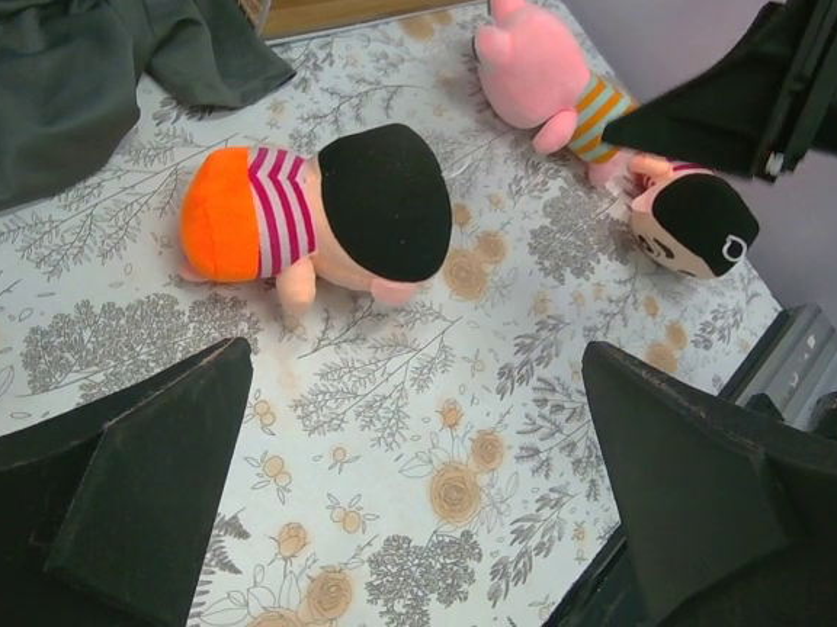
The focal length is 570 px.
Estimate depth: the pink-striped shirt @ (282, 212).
approx. 0.336 m
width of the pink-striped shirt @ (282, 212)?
approx. 0.031 m
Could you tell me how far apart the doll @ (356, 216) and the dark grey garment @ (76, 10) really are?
approx. 0.243 m
